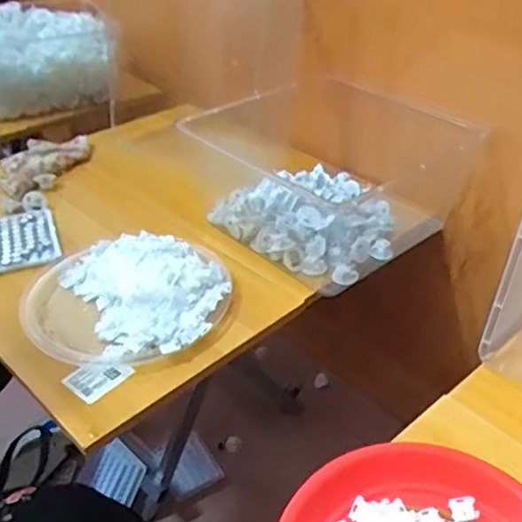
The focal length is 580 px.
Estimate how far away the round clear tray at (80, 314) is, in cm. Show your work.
Edges: (20, 303), (230, 299)
Actual size ≈ 25.0 cm
Apparent size = √((230 - 20)² + (303 - 299)²) = 210 px
Distance = focal length · actual size / apparent size = 580 · 25.0 / 210 = 69.0 cm
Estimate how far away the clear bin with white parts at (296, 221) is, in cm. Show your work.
Edges: (177, 129), (483, 131)
Actual size ≈ 44.3 cm
Apparent size = √((483 - 177)² + (131 - 129)²) = 306 px
Distance = focal length · actual size / apparent size = 580 · 44.3 / 306 = 84.0 cm
